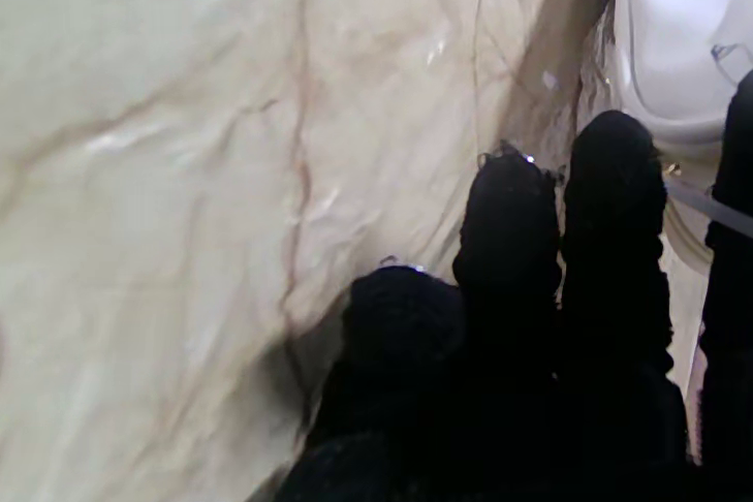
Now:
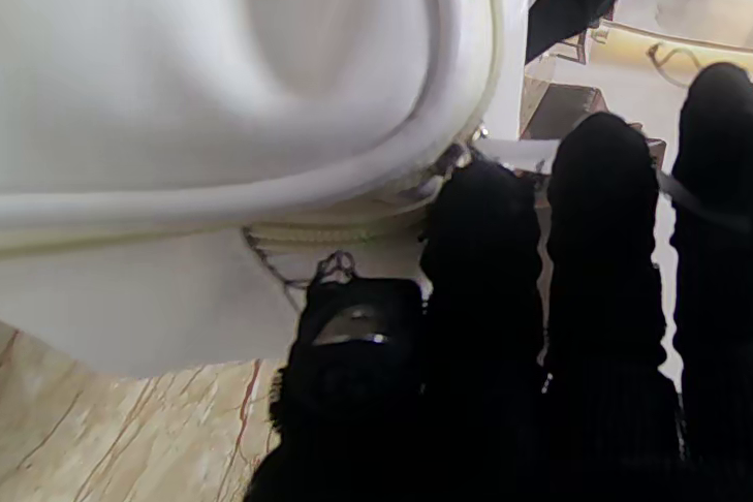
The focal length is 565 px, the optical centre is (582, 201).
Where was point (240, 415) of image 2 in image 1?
hidden
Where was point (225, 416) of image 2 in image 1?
hidden
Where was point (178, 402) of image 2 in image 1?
hidden
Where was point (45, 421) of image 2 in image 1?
hidden
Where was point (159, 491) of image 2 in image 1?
hidden
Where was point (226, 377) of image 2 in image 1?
hidden
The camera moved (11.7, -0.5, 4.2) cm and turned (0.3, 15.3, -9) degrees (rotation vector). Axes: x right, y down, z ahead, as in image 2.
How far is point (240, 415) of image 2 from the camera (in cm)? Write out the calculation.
Match in image 1: hidden, so can't triangulate
Estimated depth ≈ 31.5 cm
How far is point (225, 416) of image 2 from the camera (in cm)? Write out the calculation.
Match in image 1: hidden, so can't triangulate
Estimated depth ≈ 30.3 cm
